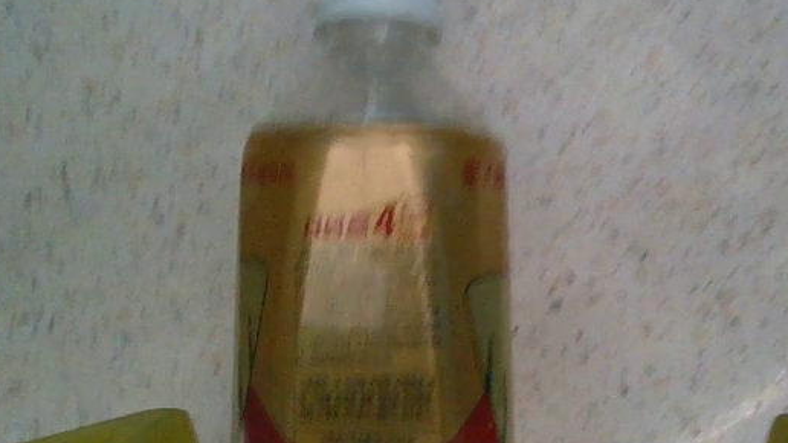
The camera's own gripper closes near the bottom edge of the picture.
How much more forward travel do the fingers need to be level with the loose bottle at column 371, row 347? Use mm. Around 27 mm forward.
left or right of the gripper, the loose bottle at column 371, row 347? My answer: left.
